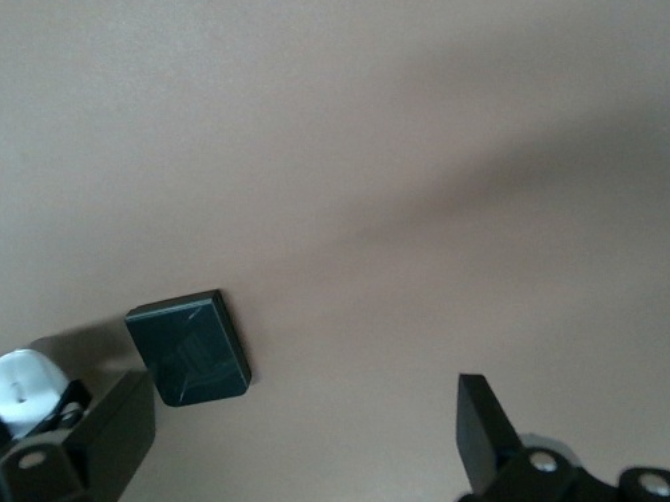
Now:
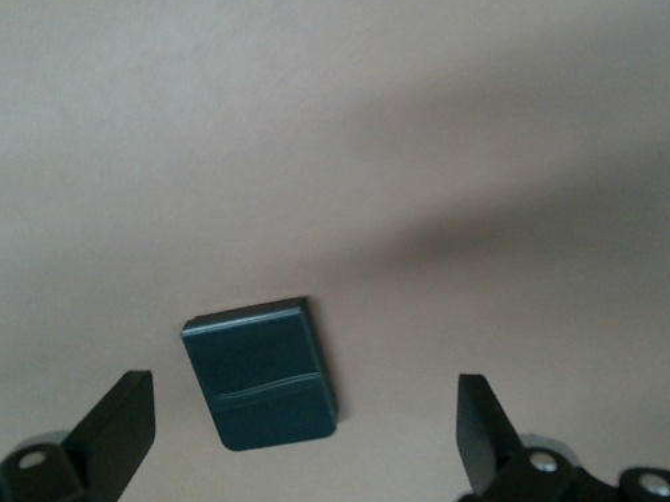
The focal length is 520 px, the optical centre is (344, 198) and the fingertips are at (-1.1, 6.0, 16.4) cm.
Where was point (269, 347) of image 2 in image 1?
[192, 329]
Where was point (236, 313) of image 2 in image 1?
[167, 303]
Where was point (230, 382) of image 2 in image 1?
[165, 355]
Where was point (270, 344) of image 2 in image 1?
[193, 327]
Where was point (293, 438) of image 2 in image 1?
[215, 397]
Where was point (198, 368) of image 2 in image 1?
[140, 345]
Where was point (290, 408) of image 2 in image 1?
[212, 375]
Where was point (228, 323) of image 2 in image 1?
[161, 310]
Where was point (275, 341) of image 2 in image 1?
[197, 325]
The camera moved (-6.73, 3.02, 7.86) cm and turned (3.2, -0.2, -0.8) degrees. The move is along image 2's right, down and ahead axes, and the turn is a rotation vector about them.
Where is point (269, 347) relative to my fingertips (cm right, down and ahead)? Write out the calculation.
Match in image 1: (192, 329)
Lens distortion: small
Corrected for the turn = (192, 329) rotated by (-3.2, 0.2, 0.8) degrees = (190, 358)
Parallax in x = 190 - 269 = -79 px
Pixels from centre = 190 - 344 = -154 px
Depth = (focal length · move right - pixels from centre · move ahead) / parallax = (520 · (-6.73) - (-154) · 7.86) / (-79) = (-3499.6 - (-1210.44)) / (-79) = -2289.16 / (-79) = 29.0 cm
Right of the camera = (x - centre x) · depth / focal length = (269 - 344) · 29.0 / 520 = -4.2 cm
Down from the camera = (y - centre y) · depth / focal length = (347 - 198) · 29.0 / 520 = 8.3 cm
Offset = (right, down, depth) - fingertips = (-4.2, 8.3, 29.0) - (-1.1, 6.0, 16.4) = (-3.1, 2.3, 12.6) cm
Would closing now pinch that exact spot? no
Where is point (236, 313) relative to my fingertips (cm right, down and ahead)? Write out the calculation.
Match in image 1: (167, 303)
Lens distortion: small
Corrected for the turn = (167, 303) rotated by (-3.2, 0.2, 0.8) degrees = (165, 331)
Parallax in x = 165 - 236 = -71 px
Pixels from centre = 165 - 344 = -179 px
Depth = (focal length · move right - pixels from centre · move ahead) / parallax = (520 · (-6.73) - (-179) · 7.86) / (-71) = (-3499.6 - (-1406.94)) / (-71) = -2092.66 / (-71) = 29.5 cm
Right of the camera = (x - centre x) · depth / focal length = (236 - 344) · 29.5 / 520 = -6.1 cm
Down from the camera = (y - centre y) · depth / focal length = (313 - 198) · 29.5 / 520 = 6.5 cm
Offset = (right, down, depth) - fingertips = (-6.1, 6.5, 29.5) - (-1.1, 6.0, 16.4) = (-5.0, 0.5, 13.1) cm
Would closing now pinch that exact spot? no
